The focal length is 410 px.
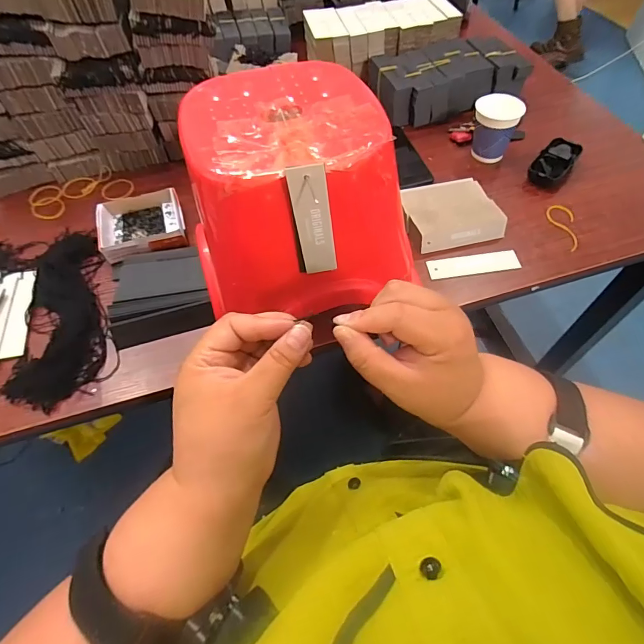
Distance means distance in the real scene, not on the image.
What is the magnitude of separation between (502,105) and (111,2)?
0.563 metres

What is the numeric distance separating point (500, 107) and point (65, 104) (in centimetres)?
66.1

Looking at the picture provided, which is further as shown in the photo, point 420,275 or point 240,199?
point 420,275

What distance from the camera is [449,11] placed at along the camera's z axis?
0.753m

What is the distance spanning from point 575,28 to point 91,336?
2521 millimetres

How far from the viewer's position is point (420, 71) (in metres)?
0.698

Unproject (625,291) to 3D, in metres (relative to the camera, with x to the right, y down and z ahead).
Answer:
(0.592, -0.059, 0.748)

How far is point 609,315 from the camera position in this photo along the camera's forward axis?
2.670 feet

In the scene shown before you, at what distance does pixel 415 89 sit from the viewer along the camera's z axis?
2.198 feet

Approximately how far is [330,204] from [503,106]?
438 millimetres

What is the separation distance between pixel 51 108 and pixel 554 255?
30.10 inches

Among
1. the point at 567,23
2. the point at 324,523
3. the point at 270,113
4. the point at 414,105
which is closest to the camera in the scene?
the point at 324,523

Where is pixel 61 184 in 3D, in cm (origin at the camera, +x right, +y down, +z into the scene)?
(-43.2, -23.2, 69.5)

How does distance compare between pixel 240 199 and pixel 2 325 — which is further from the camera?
pixel 2 325

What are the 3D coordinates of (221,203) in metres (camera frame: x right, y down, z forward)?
(-0.088, -0.107, 0.362)

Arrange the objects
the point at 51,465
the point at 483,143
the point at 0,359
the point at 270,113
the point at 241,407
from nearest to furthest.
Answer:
the point at 241,407, the point at 270,113, the point at 0,359, the point at 483,143, the point at 51,465

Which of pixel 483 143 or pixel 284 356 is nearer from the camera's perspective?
pixel 284 356

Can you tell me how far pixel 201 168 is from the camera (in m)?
0.362

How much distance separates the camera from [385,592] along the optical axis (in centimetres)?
20.6

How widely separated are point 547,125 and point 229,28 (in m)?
0.665

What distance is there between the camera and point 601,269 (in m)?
0.530

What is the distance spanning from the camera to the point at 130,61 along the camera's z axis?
1.874 ft

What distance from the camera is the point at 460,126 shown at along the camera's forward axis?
2.333 ft
